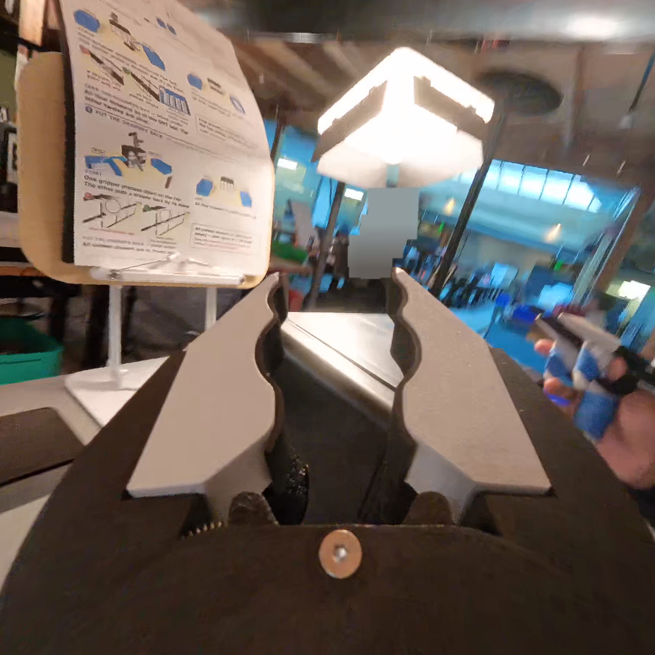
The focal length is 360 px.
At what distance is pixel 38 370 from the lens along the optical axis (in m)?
1.54

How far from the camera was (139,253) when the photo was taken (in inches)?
17.78

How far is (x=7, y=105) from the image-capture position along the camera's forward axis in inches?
192.89

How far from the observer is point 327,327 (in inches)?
11.18

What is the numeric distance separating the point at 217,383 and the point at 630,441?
19.06 inches

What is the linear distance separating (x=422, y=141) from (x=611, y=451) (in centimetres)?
54.3

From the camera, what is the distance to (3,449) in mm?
353

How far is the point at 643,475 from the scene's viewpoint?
1.240ft

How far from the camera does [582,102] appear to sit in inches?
166.93

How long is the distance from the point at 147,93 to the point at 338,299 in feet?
8.04

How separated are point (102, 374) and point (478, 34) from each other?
8.306 feet

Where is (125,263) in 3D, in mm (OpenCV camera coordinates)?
(-246, -80, 440)

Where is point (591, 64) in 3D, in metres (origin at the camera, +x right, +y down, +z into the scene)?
(2.764, -2.769, 3.516)

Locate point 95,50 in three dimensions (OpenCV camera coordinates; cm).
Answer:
(-25.2, -30.3, 38.4)

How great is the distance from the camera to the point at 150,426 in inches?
2.98

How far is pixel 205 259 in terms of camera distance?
1.733 ft

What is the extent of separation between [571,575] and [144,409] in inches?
3.22

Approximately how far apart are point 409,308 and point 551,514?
0.209 ft
